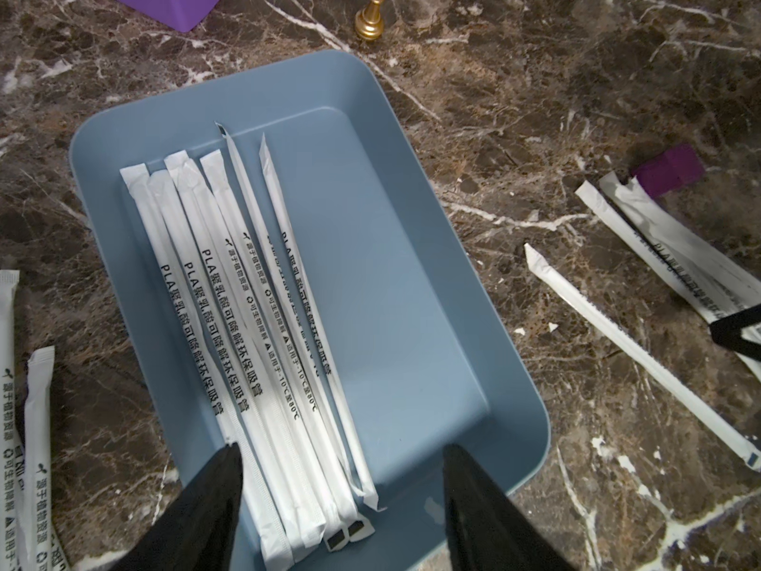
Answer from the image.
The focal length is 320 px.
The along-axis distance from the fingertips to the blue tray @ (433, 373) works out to 10 centimeters.
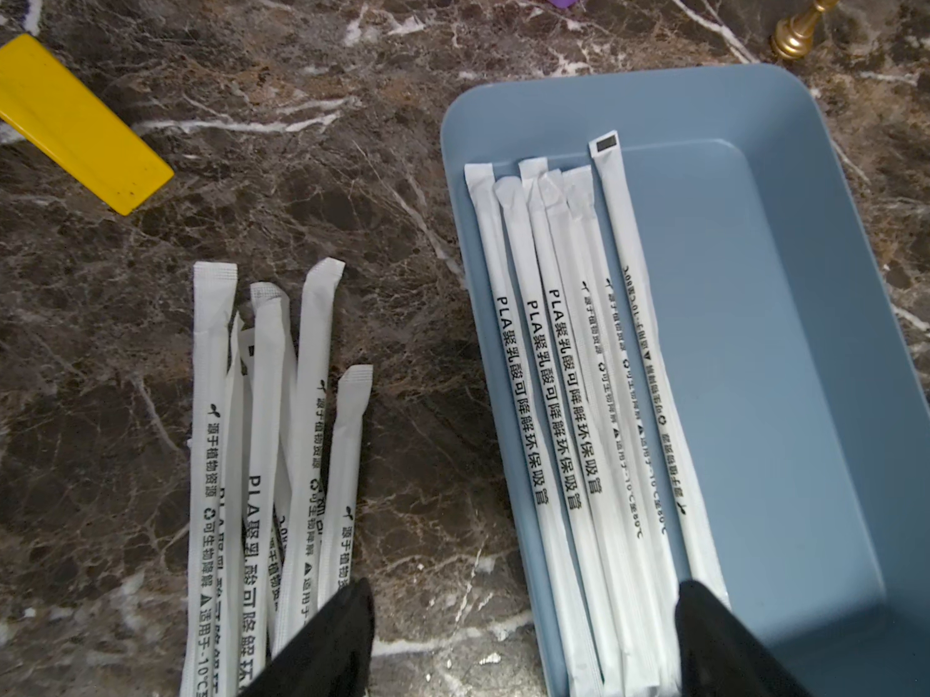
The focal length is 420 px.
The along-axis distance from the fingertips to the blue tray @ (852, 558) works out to 8 centimeters.
